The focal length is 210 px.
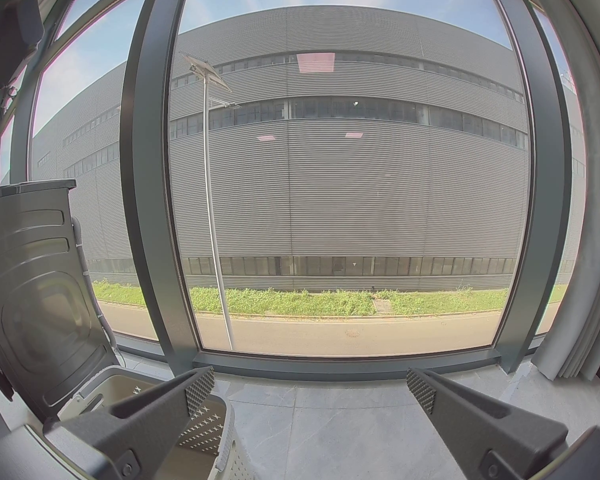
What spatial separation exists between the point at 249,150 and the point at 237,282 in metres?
0.48

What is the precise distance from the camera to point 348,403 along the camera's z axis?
58.2 cm

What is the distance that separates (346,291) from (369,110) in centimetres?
62.9

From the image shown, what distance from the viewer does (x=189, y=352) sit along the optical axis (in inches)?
29.73

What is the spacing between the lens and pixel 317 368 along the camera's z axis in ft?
2.38

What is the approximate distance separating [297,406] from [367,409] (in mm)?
248

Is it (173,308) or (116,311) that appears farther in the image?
(116,311)

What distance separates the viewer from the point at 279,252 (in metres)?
0.72

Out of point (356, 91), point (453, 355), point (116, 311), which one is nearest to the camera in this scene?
point (356, 91)

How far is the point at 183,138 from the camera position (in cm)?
66.7

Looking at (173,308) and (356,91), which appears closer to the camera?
(356,91)

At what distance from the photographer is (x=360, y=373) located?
691 millimetres

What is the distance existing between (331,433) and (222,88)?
1194 millimetres

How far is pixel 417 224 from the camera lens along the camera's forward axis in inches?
26.10

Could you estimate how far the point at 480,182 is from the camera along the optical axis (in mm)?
605

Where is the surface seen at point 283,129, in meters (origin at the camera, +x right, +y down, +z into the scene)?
(-0.054, -0.359, 0.637)

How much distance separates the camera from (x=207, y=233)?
29.02 inches

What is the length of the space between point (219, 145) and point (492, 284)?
3.981 ft

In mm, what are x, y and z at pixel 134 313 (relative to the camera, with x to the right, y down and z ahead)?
(-857, 355, 848)

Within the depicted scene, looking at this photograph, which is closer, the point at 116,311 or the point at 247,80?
the point at 247,80

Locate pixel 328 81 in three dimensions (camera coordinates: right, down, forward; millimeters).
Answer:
(89, -519, 589)

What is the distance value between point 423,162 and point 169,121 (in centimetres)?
91.4

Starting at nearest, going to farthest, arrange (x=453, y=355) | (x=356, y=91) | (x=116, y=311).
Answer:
(x=356, y=91), (x=453, y=355), (x=116, y=311)
